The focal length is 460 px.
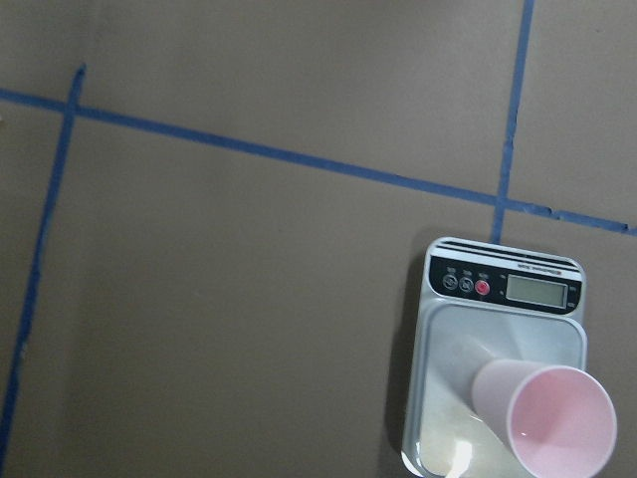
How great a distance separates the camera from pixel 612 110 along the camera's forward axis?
1.474 ft

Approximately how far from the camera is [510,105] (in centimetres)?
44.1

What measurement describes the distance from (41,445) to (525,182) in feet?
1.61

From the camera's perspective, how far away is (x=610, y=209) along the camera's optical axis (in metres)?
0.44

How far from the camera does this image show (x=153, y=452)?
0.40 m

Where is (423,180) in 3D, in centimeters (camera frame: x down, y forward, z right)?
(-5.7, 43.1, 9.7)

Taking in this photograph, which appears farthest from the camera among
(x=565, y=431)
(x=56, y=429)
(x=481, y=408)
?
(x=56, y=429)

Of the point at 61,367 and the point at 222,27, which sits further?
the point at 222,27

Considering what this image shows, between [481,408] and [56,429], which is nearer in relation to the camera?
[481,408]

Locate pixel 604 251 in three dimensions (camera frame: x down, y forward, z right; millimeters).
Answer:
(9, 440, 272)

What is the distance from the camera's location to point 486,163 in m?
0.44

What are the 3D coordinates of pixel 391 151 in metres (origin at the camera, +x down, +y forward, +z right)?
(-0.083, 0.430, 0.067)

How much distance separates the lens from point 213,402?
40.5 centimetres

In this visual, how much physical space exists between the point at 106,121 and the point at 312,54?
0.20 metres

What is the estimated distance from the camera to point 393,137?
43.1 centimetres

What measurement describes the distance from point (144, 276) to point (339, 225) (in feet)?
0.59

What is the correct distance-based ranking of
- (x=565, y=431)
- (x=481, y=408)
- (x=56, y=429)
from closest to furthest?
1. (x=565, y=431)
2. (x=481, y=408)
3. (x=56, y=429)

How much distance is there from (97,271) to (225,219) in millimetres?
120

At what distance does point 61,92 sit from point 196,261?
0.632 ft

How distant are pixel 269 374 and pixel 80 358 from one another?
0.16 m

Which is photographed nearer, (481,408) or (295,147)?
(481,408)

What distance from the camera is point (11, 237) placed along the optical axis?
40.0 cm

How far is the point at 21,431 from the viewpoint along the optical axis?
392 mm
